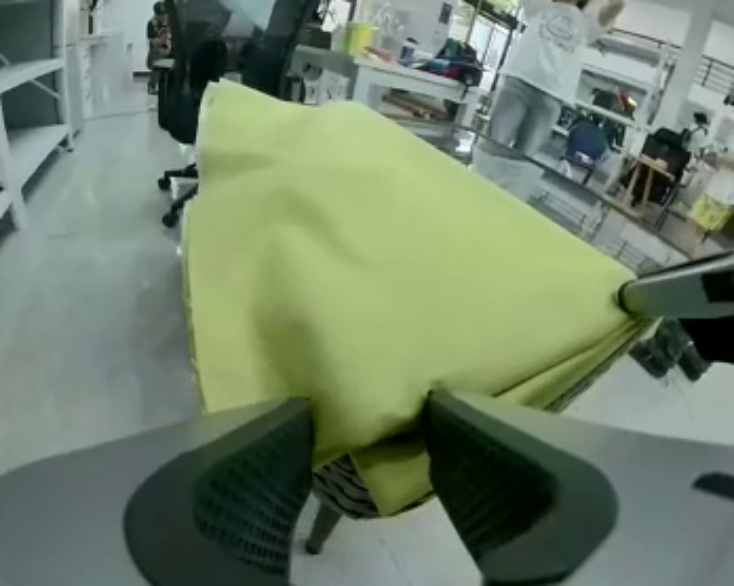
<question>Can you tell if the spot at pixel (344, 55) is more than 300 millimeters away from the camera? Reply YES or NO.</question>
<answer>YES</answer>
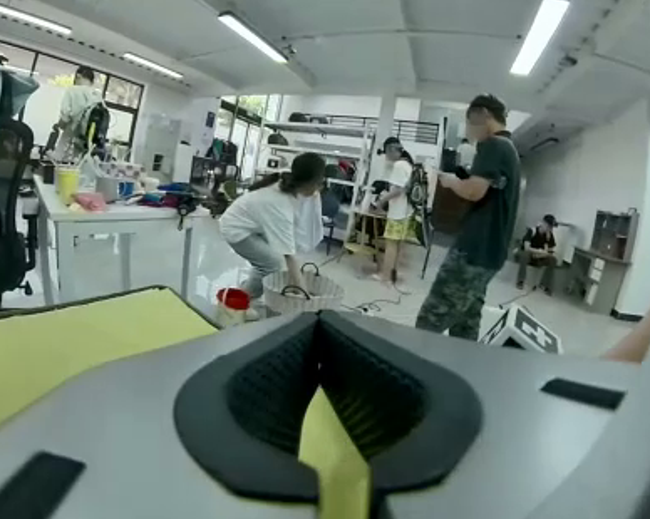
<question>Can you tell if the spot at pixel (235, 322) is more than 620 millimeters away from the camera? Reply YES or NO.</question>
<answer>YES</answer>
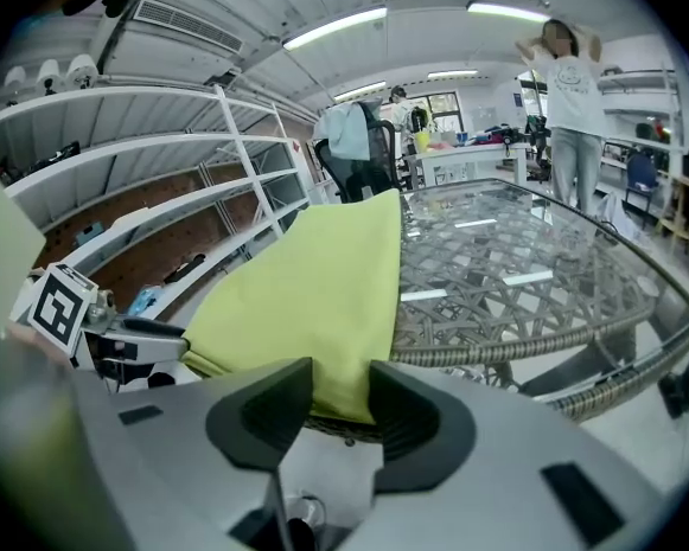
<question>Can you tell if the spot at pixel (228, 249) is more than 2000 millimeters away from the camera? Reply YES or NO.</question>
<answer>NO</answer>
